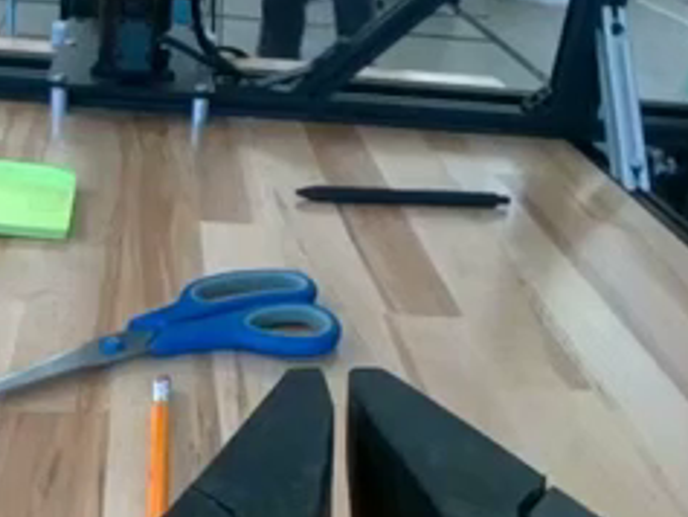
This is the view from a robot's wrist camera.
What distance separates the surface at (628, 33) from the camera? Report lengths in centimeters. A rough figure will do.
About 75 cm from the camera.
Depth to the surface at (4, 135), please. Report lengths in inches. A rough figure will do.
25 in.
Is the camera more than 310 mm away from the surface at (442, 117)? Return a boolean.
True
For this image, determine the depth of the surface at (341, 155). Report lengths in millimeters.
I'd estimate 692 mm.
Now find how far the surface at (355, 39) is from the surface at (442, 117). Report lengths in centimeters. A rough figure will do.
Looks like 10 cm.
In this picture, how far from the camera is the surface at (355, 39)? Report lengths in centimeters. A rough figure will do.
Somewhere near 76 cm.
